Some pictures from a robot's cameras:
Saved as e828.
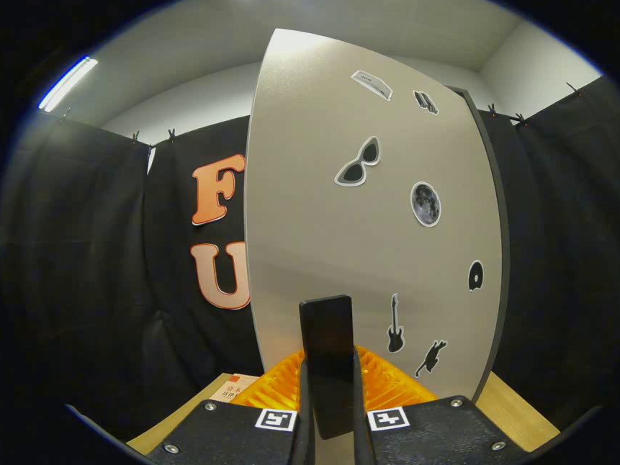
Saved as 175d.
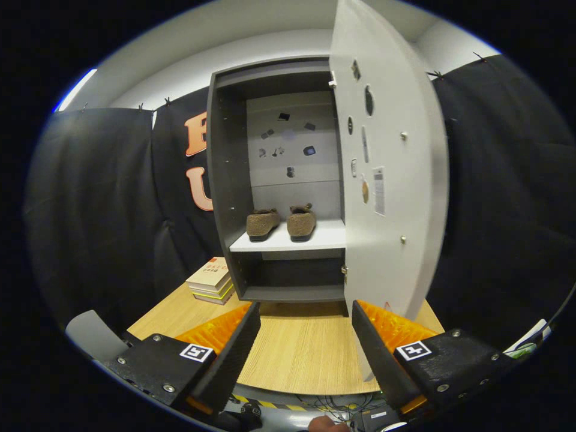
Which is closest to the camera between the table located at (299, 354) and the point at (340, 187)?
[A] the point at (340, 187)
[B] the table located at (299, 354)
[B]
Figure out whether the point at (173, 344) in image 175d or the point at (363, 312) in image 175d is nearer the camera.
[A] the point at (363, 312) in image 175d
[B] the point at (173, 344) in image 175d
[B]
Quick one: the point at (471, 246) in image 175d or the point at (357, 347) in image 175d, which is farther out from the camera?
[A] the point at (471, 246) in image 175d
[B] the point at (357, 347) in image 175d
[A]
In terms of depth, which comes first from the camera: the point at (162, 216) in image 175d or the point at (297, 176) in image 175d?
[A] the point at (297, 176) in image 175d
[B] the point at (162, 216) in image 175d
[A]
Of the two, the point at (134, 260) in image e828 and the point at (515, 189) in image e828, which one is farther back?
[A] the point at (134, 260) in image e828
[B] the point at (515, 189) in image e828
[A]
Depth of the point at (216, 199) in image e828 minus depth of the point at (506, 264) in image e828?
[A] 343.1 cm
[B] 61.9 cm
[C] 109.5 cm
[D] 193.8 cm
[B]
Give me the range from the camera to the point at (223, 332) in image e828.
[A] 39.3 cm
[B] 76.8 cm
[B]
